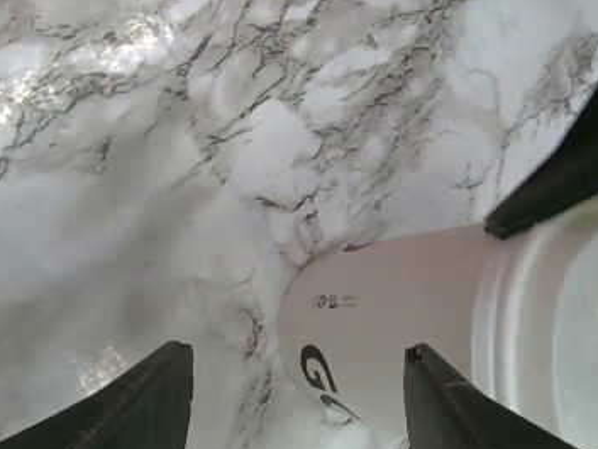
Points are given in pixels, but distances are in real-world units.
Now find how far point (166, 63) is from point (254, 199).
5.6 cm

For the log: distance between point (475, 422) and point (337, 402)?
14.6 cm

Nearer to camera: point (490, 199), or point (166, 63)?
Point (166, 63)

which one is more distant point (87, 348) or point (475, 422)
Point (87, 348)

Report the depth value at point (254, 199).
24.9 cm

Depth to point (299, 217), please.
26.2 cm

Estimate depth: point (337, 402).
23.5 cm

